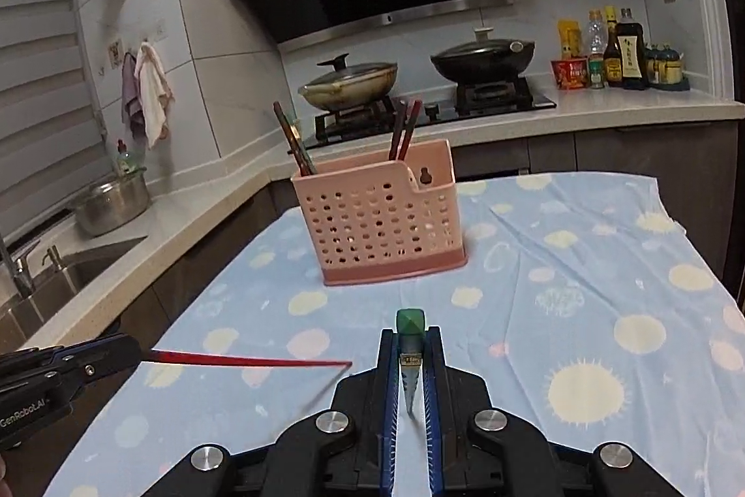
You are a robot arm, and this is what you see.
Input: Is the pixel column number of the metal bowl located at [110, 203] lower than that of the image's centre column?
A. no
B. yes
Output: B
Input: Splitting the image down the middle and listing items per half, on which half's list, left or right, does the metal bowl located at [110, 203] appear?
A. right
B. left
Output: B
